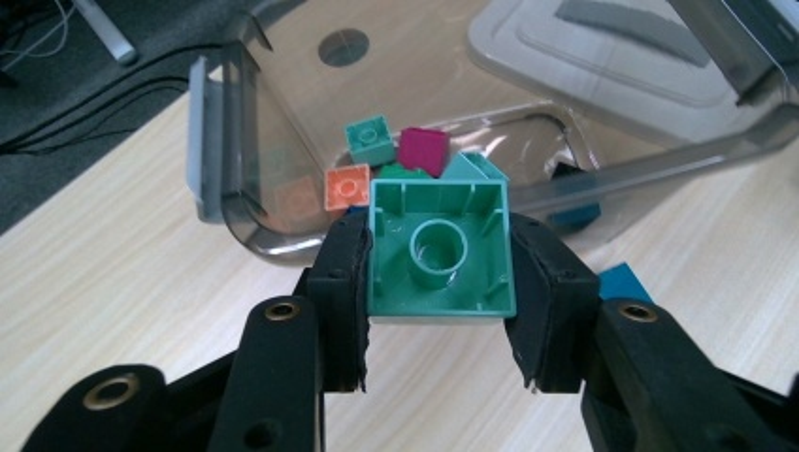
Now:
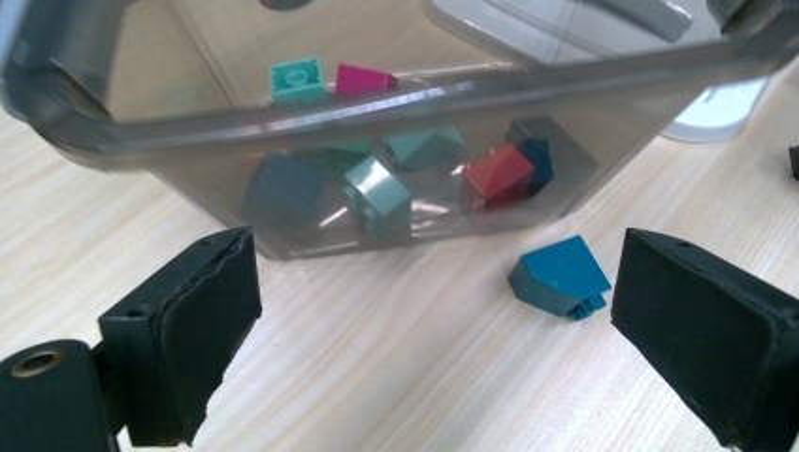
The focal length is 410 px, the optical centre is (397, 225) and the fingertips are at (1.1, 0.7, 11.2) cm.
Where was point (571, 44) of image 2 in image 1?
[610, 79]
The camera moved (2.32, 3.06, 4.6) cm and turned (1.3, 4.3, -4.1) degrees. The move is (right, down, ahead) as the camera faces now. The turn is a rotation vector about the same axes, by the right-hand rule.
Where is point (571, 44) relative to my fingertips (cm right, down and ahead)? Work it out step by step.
In image 1: (610, 79)
Lens distortion: small
Without the rotation = (610, 79) rotated by (-1.3, -4.3, 4.1) degrees = (580, 108)
Parallax in y = 108 − 44 = 64 px
Pixels from centre = 108 − 225 = -117 px
Depth = (focal length × move down − pixels from centre × move ahead) ÷ parallax = (410 × 3.06 − (-117) × 4.6) ÷ 64 = (1254.6 − (-538.2)) ÷ 64 = 1792.8 ÷ 64 = 28.0 cm
Right of the camera ≈ 12.1 cm
Down from the camera ≈ -12.5 cm
From the fingertips = (right, down, depth) − fingertips = (12.1, -12.5, 28.0) − (1.1, 0.7, 11.2) = (11.0, -13.2, 16.8) cm
Between the fingers? no
